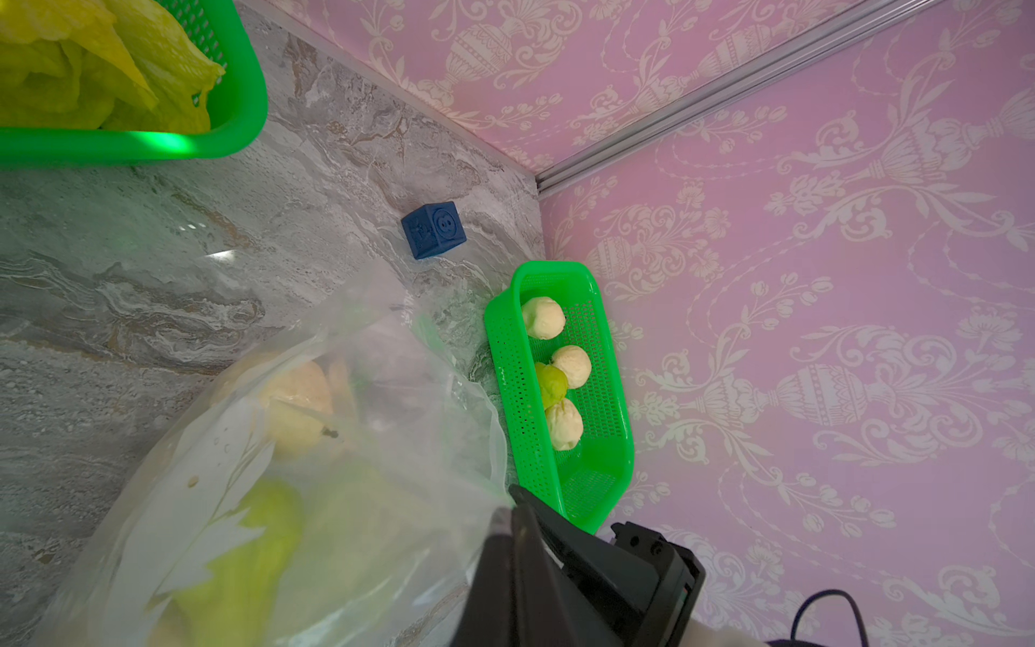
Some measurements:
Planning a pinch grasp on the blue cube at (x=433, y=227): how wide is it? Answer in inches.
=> It measures about 3in.
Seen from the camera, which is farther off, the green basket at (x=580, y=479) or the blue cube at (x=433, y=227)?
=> The green basket is deeper.
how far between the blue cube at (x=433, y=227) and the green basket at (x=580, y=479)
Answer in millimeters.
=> Just about 466mm.
